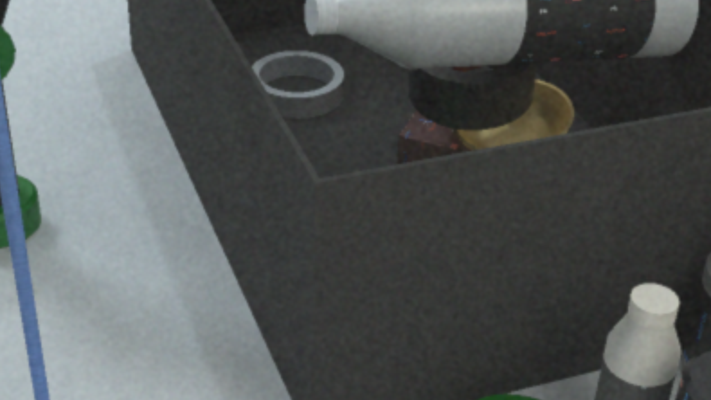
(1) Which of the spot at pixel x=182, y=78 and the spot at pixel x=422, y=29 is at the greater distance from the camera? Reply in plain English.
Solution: Comparing how far the spot at pixel x=182, y=78 and the spot at pixel x=422, y=29 are from the camera, the farther is the spot at pixel x=182, y=78.
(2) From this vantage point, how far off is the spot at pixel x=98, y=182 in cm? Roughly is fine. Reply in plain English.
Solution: The spot at pixel x=98, y=182 has a depth from the camera of 109 centimeters.
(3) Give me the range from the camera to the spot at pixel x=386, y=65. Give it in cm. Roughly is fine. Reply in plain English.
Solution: In camera coordinates, the spot at pixel x=386, y=65 has a depth of 128 centimeters.
